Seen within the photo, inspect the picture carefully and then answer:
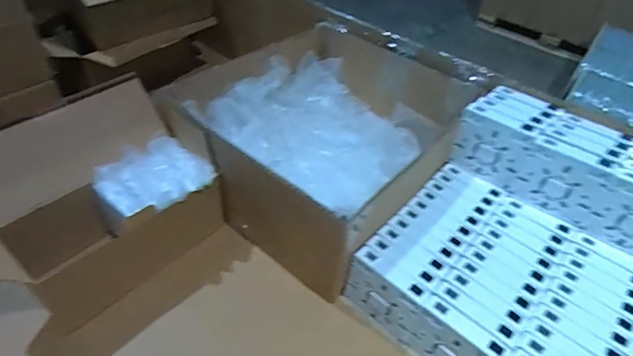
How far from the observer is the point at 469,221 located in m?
0.49

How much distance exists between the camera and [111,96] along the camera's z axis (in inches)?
19.23

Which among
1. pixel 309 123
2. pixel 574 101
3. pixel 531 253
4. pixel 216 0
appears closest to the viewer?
pixel 531 253

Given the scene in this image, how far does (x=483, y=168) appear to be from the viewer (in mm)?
544

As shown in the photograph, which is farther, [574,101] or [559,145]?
[574,101]

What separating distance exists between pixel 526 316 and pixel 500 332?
0.122 feet

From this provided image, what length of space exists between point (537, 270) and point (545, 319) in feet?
0.19

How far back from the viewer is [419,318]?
1.394 ft

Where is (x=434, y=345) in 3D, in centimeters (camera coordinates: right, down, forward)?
(12.2, 17.3, 42.9)

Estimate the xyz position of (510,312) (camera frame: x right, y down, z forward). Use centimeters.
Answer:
(19.3, 13.3, 41.4)

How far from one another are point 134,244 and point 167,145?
0.12 m

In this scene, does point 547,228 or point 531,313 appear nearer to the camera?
point 531,313

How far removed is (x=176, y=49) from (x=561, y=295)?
0.70 meters

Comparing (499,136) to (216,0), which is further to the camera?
(216,0)

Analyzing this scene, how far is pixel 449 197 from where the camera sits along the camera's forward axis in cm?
52.5

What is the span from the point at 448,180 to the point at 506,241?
0.350 ft

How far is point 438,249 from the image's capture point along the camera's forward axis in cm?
46.2

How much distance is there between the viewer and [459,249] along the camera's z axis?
46.6 centimetres

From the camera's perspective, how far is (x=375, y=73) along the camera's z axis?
0.71 metres

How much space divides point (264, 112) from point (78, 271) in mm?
310

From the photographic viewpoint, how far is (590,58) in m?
2.27

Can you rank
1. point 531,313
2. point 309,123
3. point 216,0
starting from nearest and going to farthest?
point 531,313
point 309,123
point 216,0

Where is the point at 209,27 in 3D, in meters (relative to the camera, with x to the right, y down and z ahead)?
(-0.197, -0.277, 0.766)
